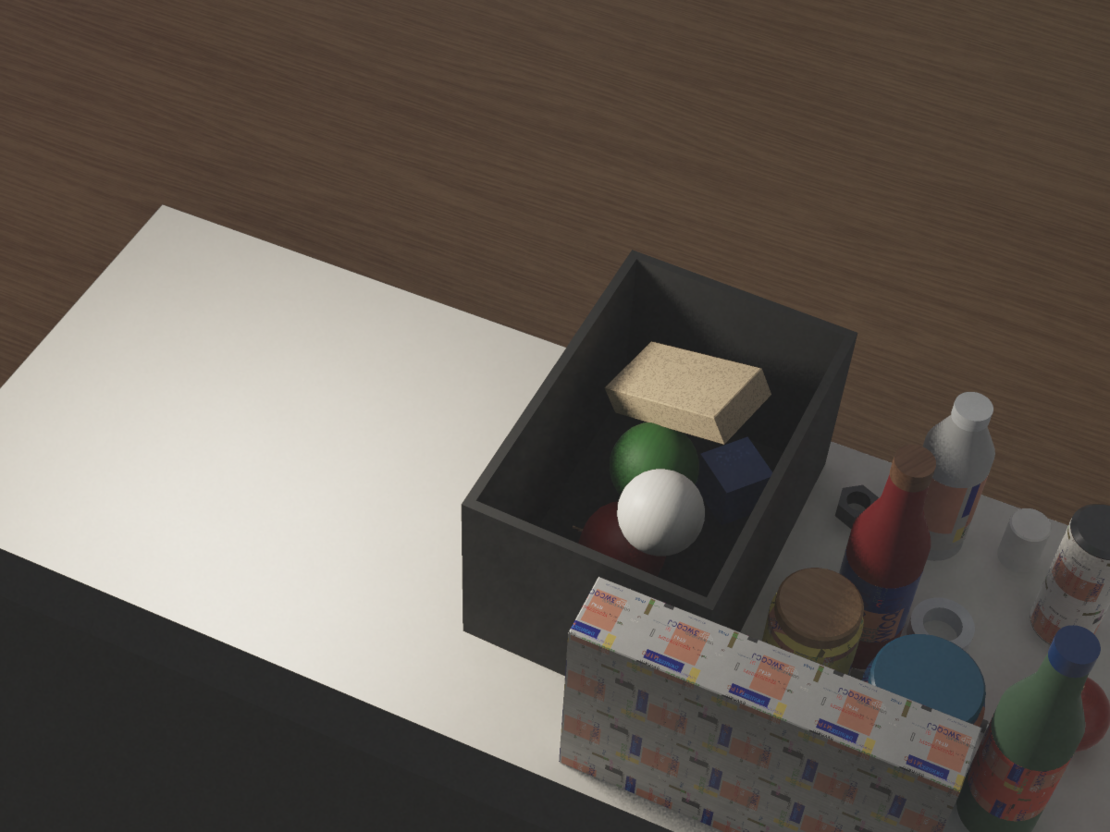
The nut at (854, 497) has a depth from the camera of 1.48 metres.
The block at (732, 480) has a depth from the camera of 1.44 metres.
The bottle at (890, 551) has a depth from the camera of 1.26 metres.
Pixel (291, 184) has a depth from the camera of 3.10 metres.
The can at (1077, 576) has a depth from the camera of 1.32 metres.
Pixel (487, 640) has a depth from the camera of 1.38 metres.
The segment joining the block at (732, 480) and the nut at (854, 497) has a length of 0.12 metres.
